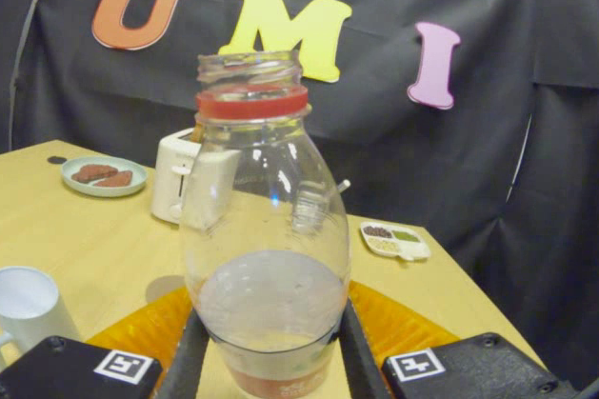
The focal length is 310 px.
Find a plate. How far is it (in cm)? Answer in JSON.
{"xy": [86, 188], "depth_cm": 55.5}
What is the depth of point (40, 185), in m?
0.549
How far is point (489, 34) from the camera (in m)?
0.769
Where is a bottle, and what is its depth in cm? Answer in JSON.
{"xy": [264, 214], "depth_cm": 8.7}
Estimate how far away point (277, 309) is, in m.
0.090
